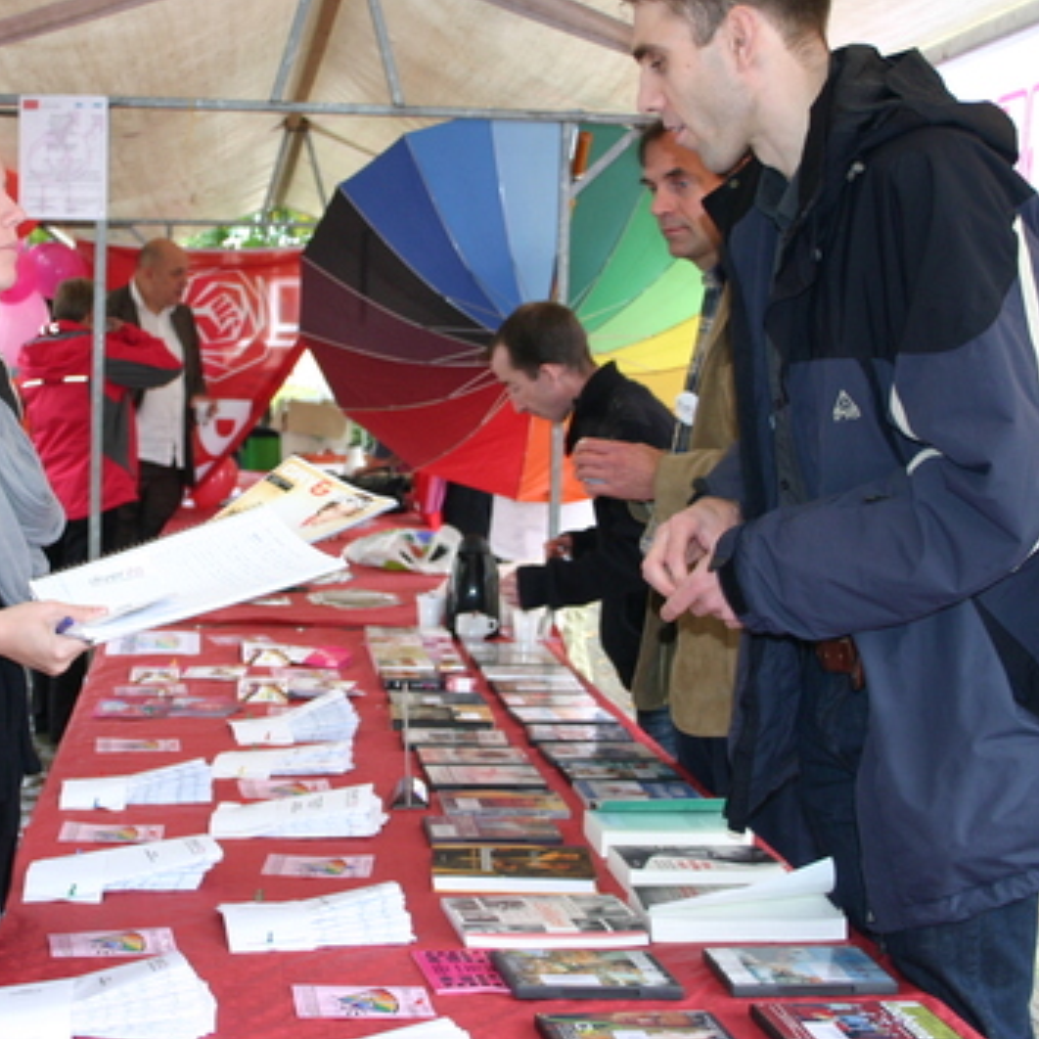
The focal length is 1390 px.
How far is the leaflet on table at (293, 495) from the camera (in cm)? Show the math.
Opposite edges: (211, 520), (397, 502)
Real size ≈ 27.8 cm
Size in the image = √((397 - 211)² + (520 - 502)²) = 187 px
Depth = focal length · real size / size in the image = 1390 · 27.8 / 187 = 206.6 cm
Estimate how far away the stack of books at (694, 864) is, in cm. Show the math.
Opposite edges: (608, 867), (781, 864)
Real size ≈ 21.5 cm
Size in the image = √((781 - 608)² + (867 - 864)²) = 173 px
Depth = focal length · real size / size in the image = 1390 · 21.5 / 173 = 172.7 cm
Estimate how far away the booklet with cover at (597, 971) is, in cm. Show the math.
Opposite edges: (498, 974), (671, 975)
Real size ≈ 18.1 cm
Size in the image = √((671 - 498)² + (975 - 974)²) = 173 px
Depth = focal length · real size / size in the image = 1390 · 18.1 / 173 = 145.4 cm
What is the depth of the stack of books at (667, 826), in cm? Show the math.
Opposite edges: (584, 830), (726, 817)
Real size ≈ 19.4 cm
Size in the image = √((726 - 584)² + (830 - 817)²) = 143 px
Depth = focal length · real size / size in the image = 1390 · 19.4 / 143 = 188.6 cm
